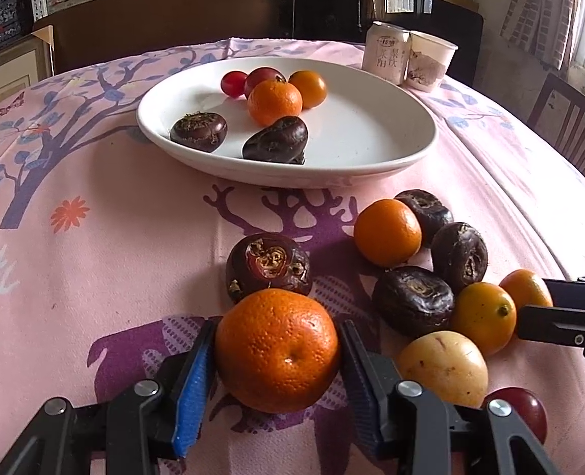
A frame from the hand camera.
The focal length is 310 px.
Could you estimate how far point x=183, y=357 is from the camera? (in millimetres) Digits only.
91
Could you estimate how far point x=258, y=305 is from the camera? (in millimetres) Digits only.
103
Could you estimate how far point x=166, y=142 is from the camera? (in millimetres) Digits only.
175
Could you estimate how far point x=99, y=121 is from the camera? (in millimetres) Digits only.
265
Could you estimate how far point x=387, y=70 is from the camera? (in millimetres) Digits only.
383
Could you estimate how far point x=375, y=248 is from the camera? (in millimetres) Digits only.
157
